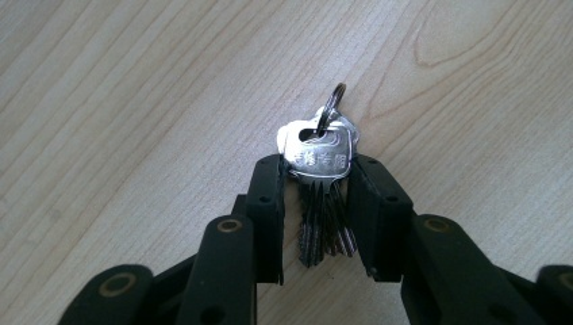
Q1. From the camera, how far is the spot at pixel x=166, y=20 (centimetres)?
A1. 11.9 cm

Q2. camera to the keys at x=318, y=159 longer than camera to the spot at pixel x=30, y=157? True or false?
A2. false

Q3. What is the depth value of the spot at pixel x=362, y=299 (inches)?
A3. 4.2 in

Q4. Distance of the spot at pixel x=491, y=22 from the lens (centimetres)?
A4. 10.8 cm

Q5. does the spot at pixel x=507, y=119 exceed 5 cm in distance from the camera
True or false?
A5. true

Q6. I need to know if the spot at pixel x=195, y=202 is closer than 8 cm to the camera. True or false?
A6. false

